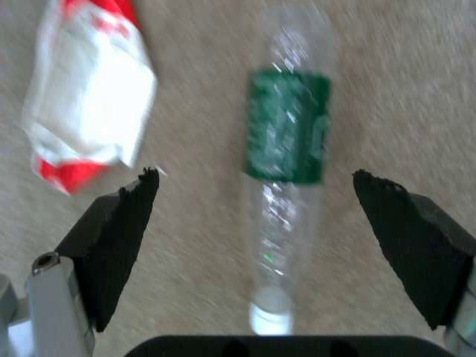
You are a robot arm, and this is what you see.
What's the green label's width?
0.053 m

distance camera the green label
0.149 m

